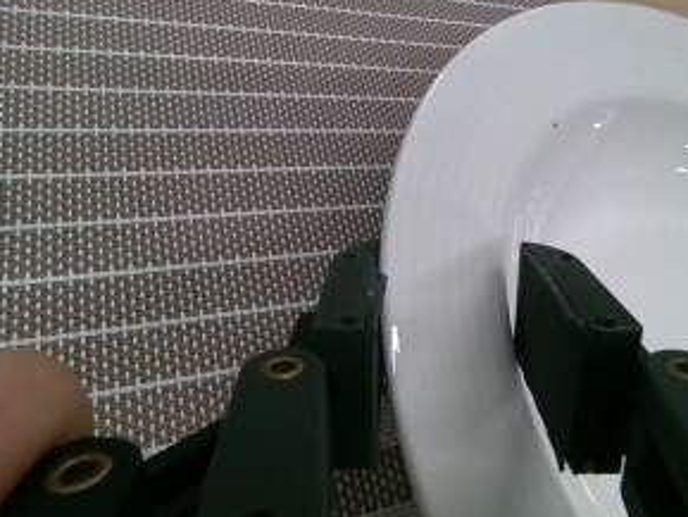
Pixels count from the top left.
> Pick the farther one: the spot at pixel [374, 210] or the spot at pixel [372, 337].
The spot at pixel [374, 210]
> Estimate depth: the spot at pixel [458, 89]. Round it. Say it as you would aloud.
Eleven centimetres
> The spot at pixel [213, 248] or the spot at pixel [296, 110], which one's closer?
The spot at pixel [213, 248]
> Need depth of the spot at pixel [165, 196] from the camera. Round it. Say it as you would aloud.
Thirteen centimetres
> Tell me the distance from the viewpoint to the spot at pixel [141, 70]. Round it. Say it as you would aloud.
Fourteen centimetres
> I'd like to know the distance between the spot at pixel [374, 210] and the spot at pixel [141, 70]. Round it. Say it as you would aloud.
Seven centimetres
